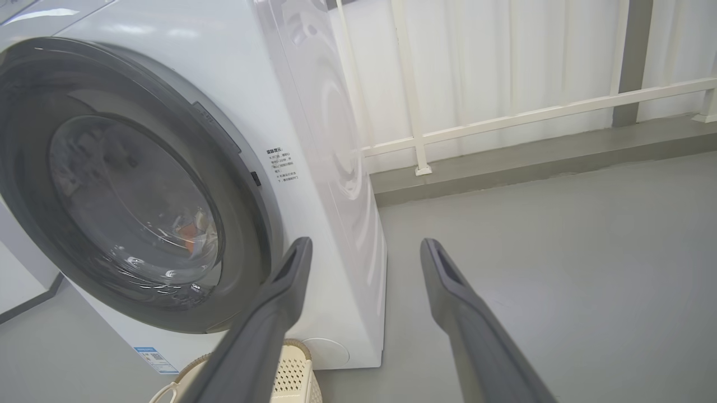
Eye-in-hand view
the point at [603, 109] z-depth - 1.19 metres.
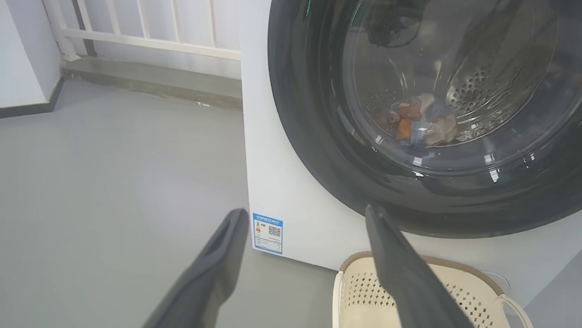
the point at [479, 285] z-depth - 0.45 metres.
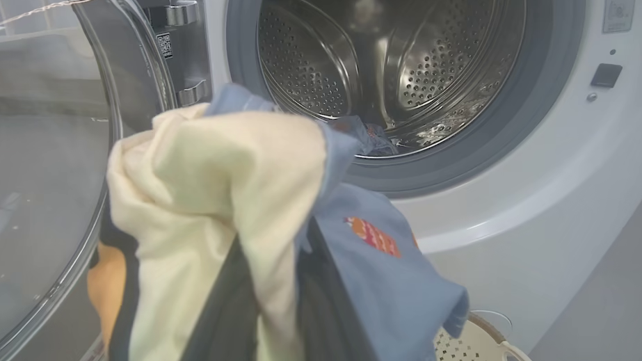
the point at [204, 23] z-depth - 0.32 metres.
